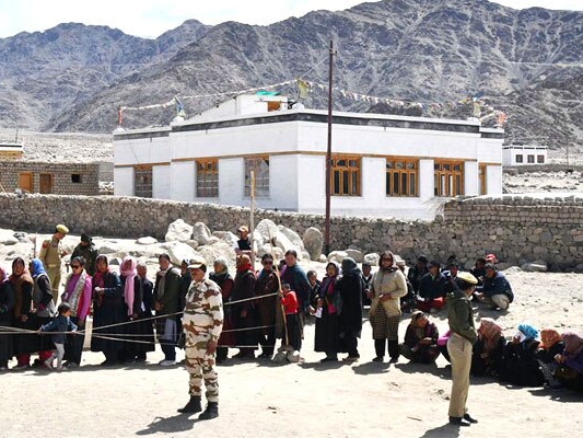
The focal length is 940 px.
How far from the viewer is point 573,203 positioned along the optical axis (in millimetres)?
20669

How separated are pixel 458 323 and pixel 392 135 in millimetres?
21243

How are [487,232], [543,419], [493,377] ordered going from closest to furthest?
[543,419]
[493,377]
[487,232]

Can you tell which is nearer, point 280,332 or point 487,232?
point 280,332

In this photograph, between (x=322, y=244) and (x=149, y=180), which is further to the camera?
(x=149, y=180)

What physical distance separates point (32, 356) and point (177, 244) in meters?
9.22

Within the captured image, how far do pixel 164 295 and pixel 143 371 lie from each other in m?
1.06

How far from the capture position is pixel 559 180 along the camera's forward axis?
198ft

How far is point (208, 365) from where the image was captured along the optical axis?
872 centimetres

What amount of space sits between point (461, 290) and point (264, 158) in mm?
20807

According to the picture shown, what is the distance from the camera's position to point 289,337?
11.8 m

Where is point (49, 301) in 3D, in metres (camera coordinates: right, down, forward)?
(-2.86, 0.98, 11.06)

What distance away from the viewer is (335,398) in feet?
32.2

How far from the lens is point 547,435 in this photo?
845 cm

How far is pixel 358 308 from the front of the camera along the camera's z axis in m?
11.7

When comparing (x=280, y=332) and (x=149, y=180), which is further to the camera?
(x=149, y=180)

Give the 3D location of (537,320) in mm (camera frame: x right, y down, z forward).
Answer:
(3861, 1588, 14806)

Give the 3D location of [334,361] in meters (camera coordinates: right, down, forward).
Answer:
(0.54, 1.80, 11.81)

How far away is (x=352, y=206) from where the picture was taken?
28.7m

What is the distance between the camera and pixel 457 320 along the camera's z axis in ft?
28.4

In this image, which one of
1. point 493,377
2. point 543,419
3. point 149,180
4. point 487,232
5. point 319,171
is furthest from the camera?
point 149,180

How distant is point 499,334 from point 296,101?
22382 mm

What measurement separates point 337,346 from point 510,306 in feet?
17.1
